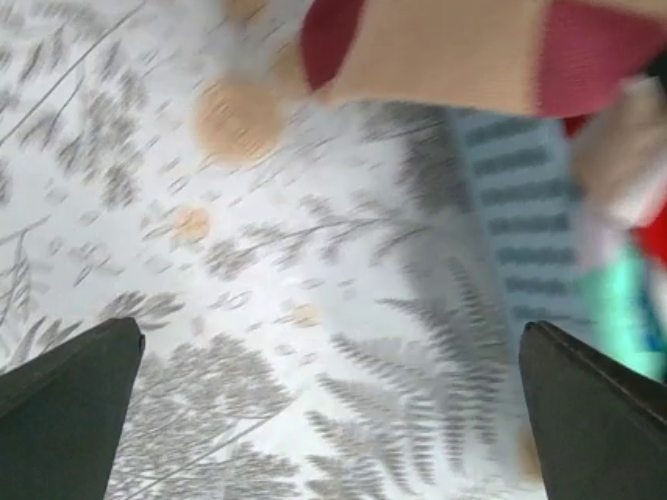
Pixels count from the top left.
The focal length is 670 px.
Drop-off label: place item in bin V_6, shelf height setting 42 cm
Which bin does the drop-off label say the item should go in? The label says it should go in bin V_6.
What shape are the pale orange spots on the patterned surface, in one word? Round
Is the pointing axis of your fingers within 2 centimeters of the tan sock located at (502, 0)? no
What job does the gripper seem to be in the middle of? Sorting or picking up socks
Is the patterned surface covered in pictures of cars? No, it is covered in leaf and fern designs.
